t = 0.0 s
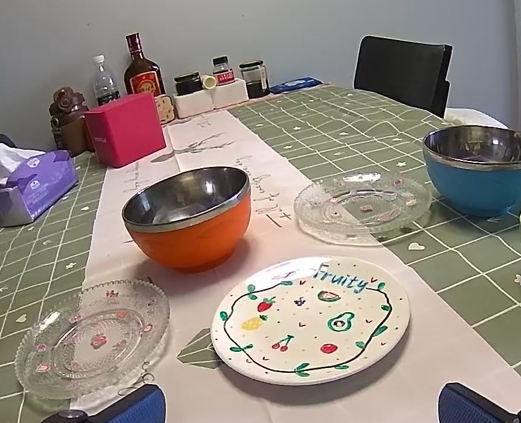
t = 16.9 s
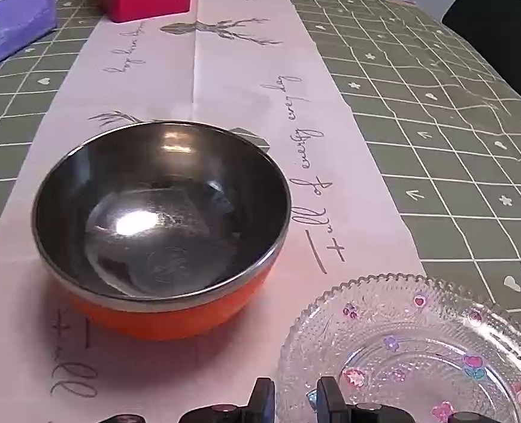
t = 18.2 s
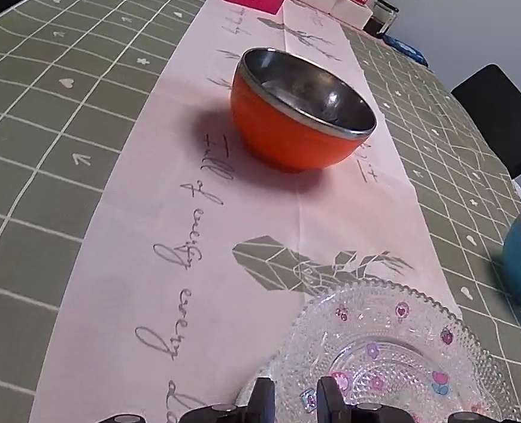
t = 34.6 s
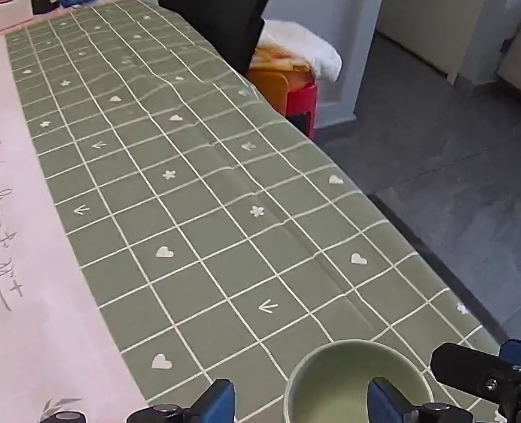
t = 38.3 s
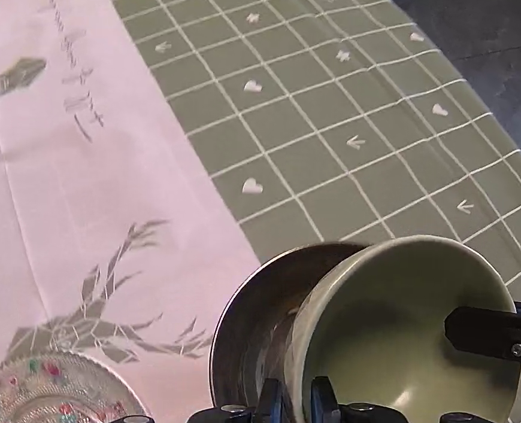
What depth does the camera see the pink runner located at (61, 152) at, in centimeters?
35.5 cm

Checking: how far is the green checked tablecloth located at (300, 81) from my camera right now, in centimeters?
40.0 cm

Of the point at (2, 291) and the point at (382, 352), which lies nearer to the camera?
the point at (382, 352)

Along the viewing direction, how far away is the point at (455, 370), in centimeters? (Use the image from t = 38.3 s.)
16.1 cm

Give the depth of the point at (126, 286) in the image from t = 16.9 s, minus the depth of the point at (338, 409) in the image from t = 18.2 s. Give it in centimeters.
10.0 cm

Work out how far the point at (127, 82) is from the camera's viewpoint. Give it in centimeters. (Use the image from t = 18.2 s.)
38.9 cm

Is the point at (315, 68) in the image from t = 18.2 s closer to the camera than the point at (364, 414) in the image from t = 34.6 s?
nope

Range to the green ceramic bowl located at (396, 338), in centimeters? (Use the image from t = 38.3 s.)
16.4 cm

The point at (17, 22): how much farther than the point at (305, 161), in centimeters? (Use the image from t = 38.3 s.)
9.3 cm

